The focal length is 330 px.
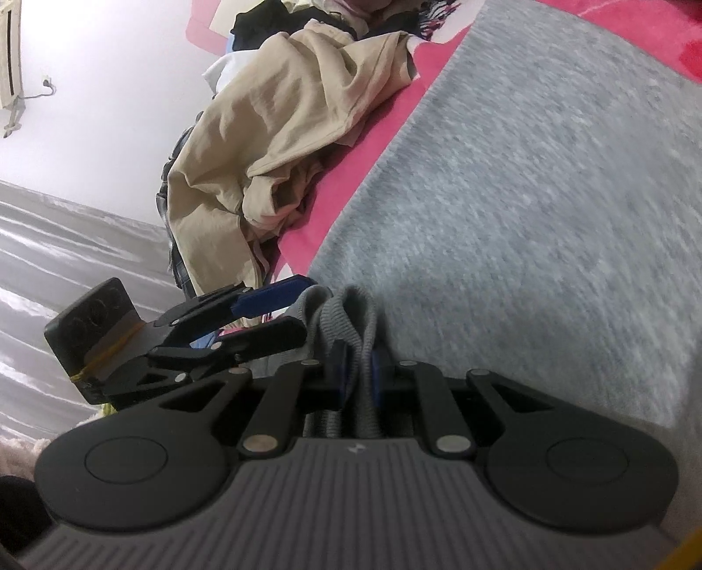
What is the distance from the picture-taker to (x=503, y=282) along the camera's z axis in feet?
0.339

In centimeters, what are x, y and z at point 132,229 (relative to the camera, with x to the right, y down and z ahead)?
(-114.7, -26.1, 138.9)

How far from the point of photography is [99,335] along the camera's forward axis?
17.1 cm

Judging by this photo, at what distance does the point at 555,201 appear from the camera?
0.091 metres

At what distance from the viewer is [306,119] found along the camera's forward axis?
249 millimetres

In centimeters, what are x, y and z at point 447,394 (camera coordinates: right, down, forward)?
(2.2, 2.7, 7.3)

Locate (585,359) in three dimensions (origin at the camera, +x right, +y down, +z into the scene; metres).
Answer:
(0.062, 0.022, 0.072)

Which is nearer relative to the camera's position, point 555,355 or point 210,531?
point 210,531

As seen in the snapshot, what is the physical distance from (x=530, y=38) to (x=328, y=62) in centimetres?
18.9

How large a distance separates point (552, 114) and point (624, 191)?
44mm

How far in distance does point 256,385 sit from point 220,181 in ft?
1.048

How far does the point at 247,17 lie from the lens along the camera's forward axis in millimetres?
350

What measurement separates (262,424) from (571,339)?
0.083 m

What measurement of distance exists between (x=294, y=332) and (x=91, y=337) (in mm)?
146

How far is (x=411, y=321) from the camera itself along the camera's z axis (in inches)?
5.36

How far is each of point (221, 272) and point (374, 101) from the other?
265mm

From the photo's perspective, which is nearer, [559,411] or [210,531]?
[210,531]

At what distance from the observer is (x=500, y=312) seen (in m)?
0.102

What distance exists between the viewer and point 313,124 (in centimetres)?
25.3

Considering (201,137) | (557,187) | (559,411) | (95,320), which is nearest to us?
(559,411)

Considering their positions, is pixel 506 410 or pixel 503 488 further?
pixel 506 410

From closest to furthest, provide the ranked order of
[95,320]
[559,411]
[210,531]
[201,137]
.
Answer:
[210,531] < [559,411] < [95,320] < [201,137]

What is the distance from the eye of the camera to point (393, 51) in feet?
0.709
